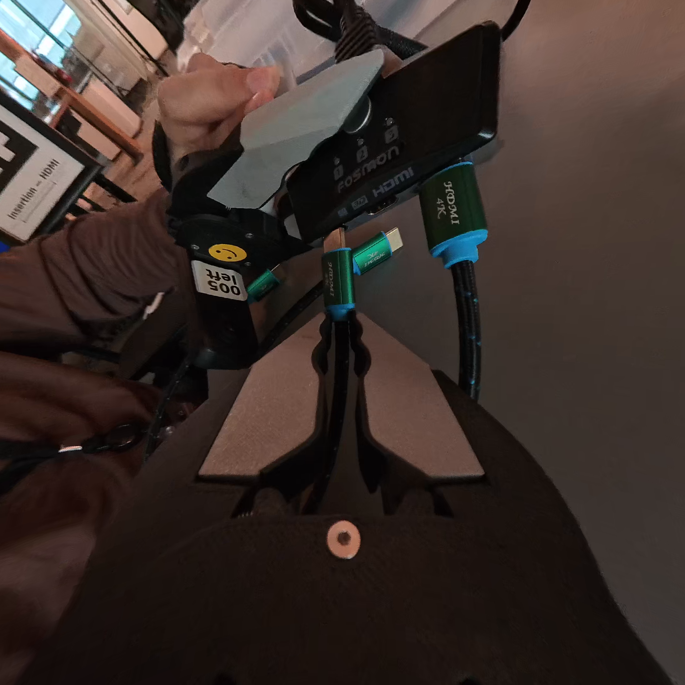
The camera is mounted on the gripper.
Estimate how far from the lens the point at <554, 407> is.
12.4 centimeters
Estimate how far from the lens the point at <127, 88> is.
481.1 centimeters
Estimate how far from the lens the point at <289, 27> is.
24.8 centimeters
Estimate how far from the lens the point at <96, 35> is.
421.3 centimeters
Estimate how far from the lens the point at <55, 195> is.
59.5 centimeters
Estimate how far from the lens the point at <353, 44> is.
12.4 centimeters
